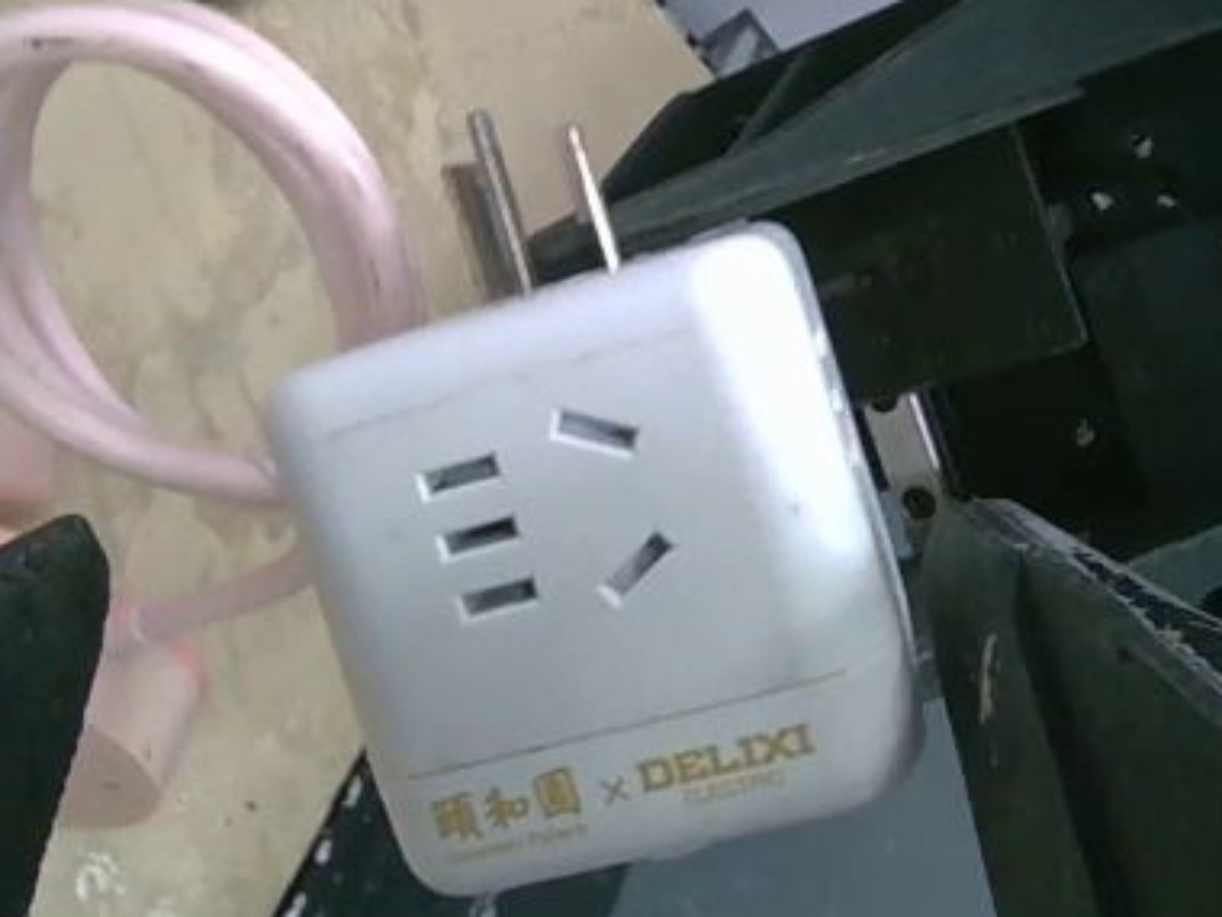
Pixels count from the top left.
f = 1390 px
What does the plug at x=574, y=481 measure across? Give it in m.
Approximately 0.056 meters.

Estimate the camera's range to the plug at x=574, y=481. Give it in m.
Approximately 0.133 meters.

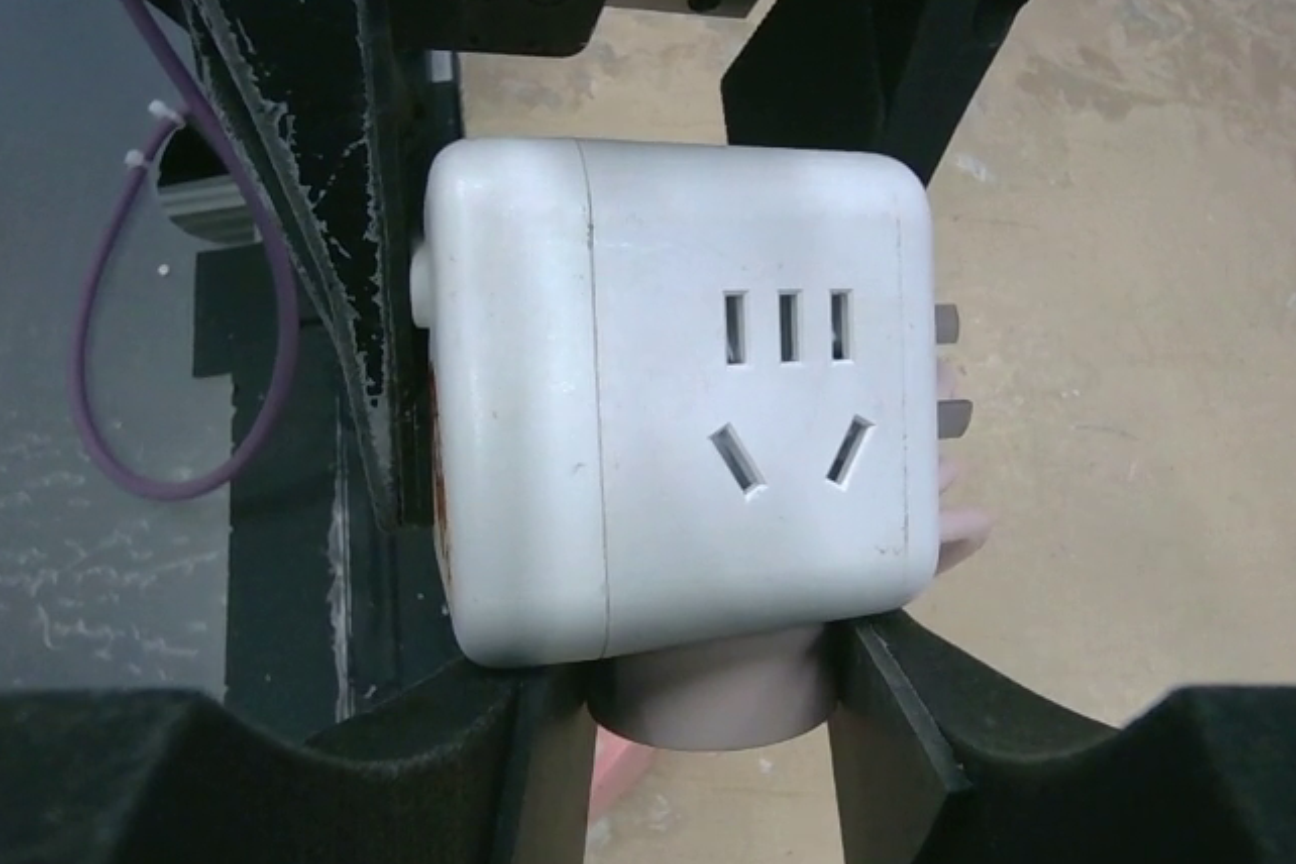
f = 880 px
Estimate the camera's range to the plug at x=675, y=289. Give it in m.
Approximately 0.093 meters.

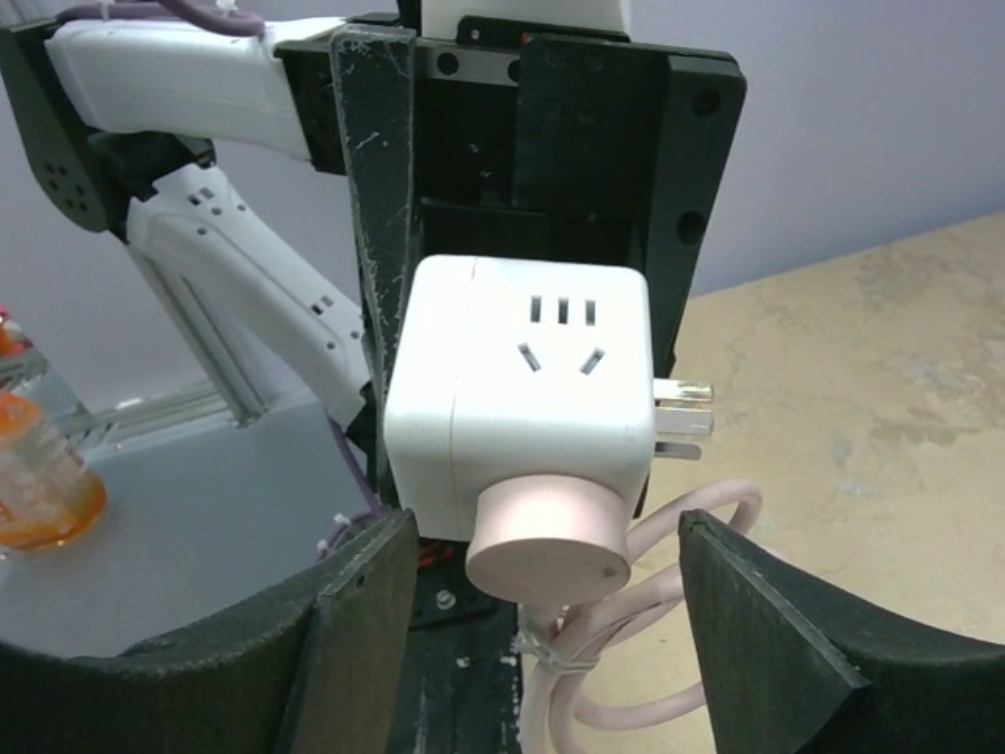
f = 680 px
Estimate the camera's range to the plug at x=518, y=407. Give it in m.
Approximately 0.143 meters.

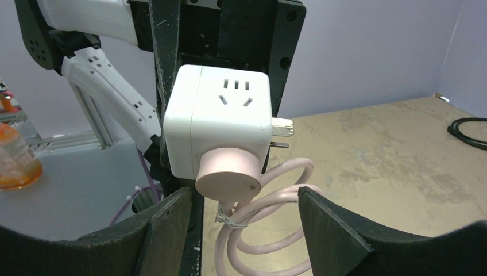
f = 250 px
Estimate the camera's range to the plug at x=217, y=125. Give it in m.
Approximately 0.128 meters.

